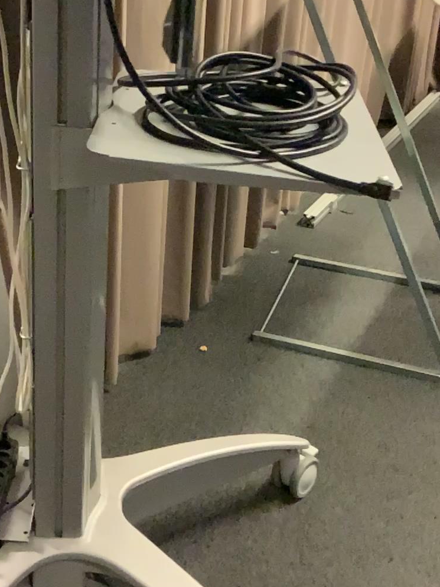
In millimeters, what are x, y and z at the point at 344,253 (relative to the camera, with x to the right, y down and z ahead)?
(441, -141, 3372)

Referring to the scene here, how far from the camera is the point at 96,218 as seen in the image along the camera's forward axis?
57.7 inches

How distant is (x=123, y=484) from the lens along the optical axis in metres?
1.90

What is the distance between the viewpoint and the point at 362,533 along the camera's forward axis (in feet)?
7.11

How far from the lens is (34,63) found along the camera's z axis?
131cm

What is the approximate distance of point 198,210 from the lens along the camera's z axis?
2873mm

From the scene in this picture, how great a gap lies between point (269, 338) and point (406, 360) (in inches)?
16.0

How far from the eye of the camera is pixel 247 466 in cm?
215

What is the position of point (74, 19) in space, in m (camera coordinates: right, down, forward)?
(-0.21, -0.39, 1.30)

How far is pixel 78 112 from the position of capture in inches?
53.5

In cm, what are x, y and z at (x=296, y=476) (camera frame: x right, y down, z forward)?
(17, 42, 224)

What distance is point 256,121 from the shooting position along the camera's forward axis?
140cm

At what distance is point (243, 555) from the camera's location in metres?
2.08
